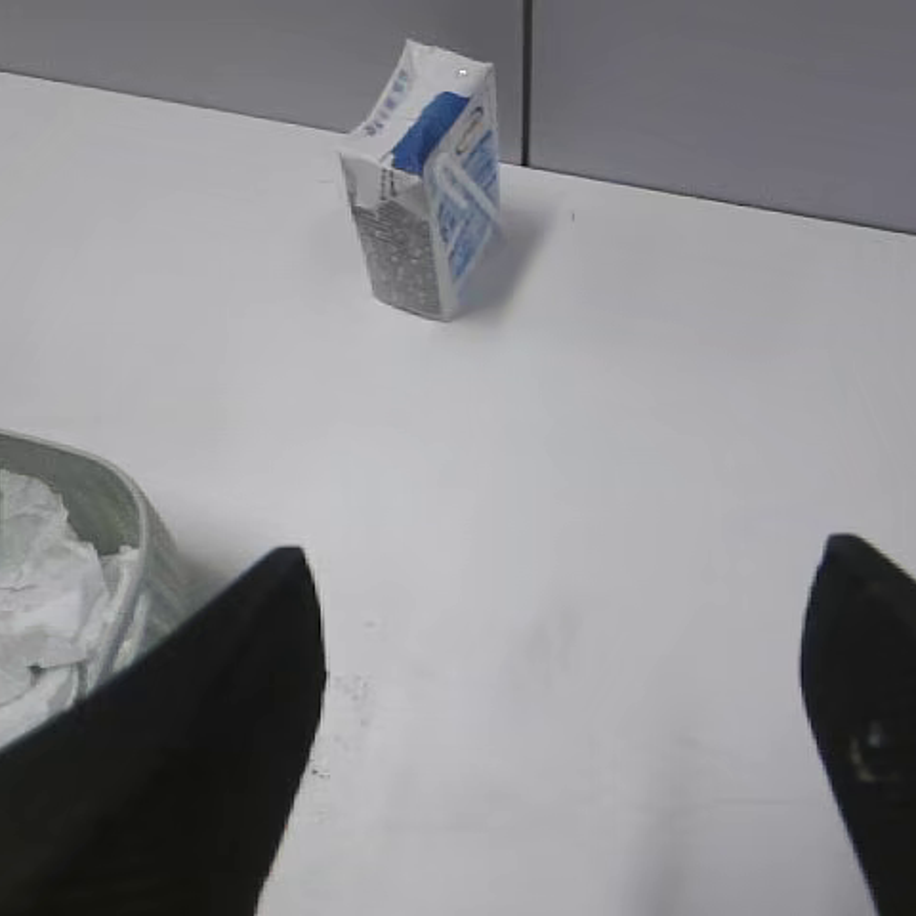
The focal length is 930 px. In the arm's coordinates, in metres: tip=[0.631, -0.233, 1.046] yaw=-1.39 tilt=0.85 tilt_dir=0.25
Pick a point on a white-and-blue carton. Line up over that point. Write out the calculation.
White-and-blue carton: at (428, 186)
Going straight down, the gripper lands at: (611, 769)
Gap right in the picture ≈ -0.060 m
Gap up in the picture ≈ 0.200 m
Picture right, in the arm's axes = (cos(yaw), sin(yaw)) = (cos(-1.39), sin(-1.39)) = (0.180, -0.984)
Picture up, in the arm's axes = (-sin(yaw), cos(yaw)) = (0.984, 0.180)
Move = gap right * picture right + gap up * picture up = -0.060 * (0.180, -0.984) + 0.200 * (0.984, 0.180) = (0.186, 0.095) m
Goal = tip + move = (0.631, -0.233) + (0.186, 0.095) = (0.817, -0.138) m
Distance to move = sqrt(0.186^2 + 0.095^2) = 0.209 m
Lined up before moving (within 0.02 m)? 0.209 >= 0.02, so no
